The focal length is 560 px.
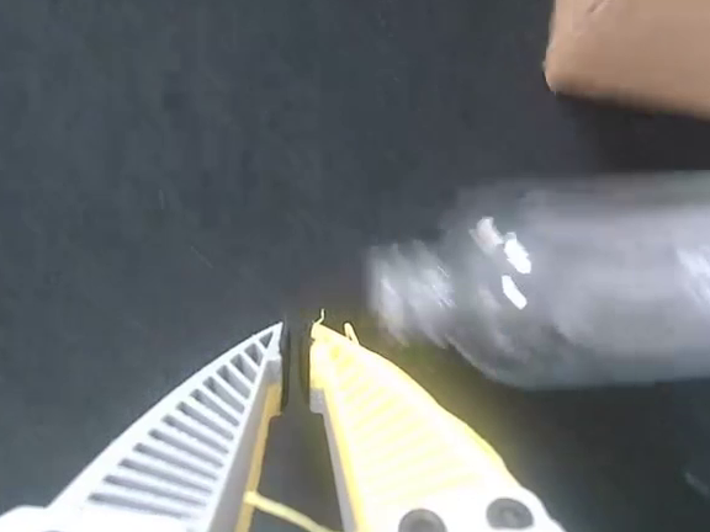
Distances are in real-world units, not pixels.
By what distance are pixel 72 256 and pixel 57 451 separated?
0.05 m

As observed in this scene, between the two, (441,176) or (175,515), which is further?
(441,176)

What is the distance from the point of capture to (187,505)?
0.08 meters

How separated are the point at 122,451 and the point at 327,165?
9.7 cm

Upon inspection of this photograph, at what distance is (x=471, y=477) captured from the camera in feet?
0.27

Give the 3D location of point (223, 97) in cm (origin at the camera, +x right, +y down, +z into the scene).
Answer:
(-3.9, -5.0, 16.6)

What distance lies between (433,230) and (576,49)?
0.192 feet

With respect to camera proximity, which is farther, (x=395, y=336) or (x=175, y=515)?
(x=395, y=336)

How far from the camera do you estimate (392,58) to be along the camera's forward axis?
16.6cm

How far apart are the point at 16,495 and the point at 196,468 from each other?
3.40 inches

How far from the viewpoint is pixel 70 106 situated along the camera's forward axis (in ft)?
0.54

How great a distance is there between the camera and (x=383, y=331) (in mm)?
151

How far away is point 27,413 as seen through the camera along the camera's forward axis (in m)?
0.15

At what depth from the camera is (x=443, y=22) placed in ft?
0.55

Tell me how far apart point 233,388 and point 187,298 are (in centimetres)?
5.1

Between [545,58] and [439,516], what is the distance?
5.43 inches

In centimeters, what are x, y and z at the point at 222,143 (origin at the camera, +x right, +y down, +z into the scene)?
(-3.9, -3.6, 16.3)

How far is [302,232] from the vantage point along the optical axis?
0.515ft

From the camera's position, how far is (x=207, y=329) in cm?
15.1

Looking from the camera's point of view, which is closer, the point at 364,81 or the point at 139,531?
the point at 139,531

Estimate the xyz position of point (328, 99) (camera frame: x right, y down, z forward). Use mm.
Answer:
(-8, -49, 164)
